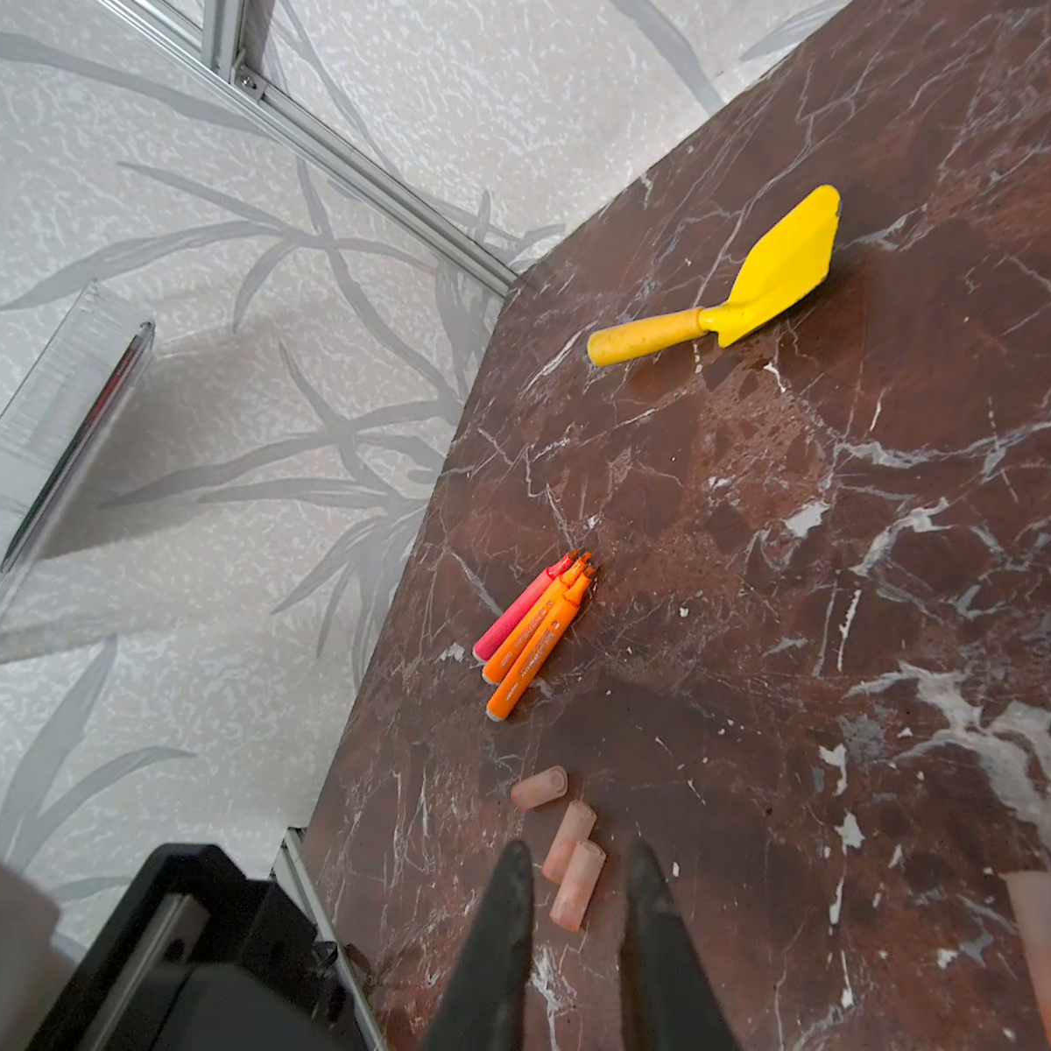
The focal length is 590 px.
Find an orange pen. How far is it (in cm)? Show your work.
Location: (565, 607)
Edge pixels: (491, 717), (591, 569)
Span in the image = sqrt((591 - 491)^2 + (717 - 569)^2) = 179 px
Real span ≈ 11.9 cm
Distance from the camera = focal length * real span / span in the image = 590 * 11.9 / 179 = 39.2 cm
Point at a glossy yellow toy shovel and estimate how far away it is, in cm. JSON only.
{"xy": [786, 264], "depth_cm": 33.2}
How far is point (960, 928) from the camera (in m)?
0.18
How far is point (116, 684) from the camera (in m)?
0.62
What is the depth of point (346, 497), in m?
0.75
